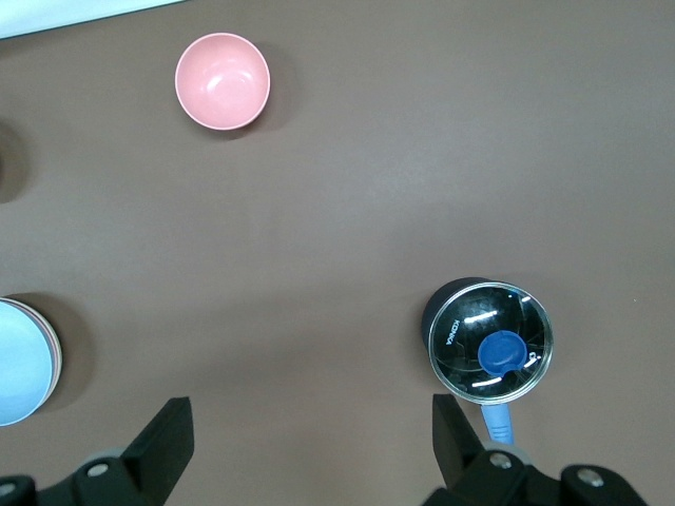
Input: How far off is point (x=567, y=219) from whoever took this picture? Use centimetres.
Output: approx. 62.2 centimetres
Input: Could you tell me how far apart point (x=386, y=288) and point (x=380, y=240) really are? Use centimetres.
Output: approx. 7.5 centimetres
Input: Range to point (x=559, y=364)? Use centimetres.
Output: approx. 63.7 centimetres
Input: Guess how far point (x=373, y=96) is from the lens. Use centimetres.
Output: approx. 62.0 centimetres
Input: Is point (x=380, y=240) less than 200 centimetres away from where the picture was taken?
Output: yep
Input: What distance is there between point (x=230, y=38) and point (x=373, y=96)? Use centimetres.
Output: approx. 22.2 centimetres
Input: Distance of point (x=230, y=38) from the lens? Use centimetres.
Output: approx. 57.4 centimetres
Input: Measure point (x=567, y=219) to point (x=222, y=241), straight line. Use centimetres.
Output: approx. 53.6 centimetres
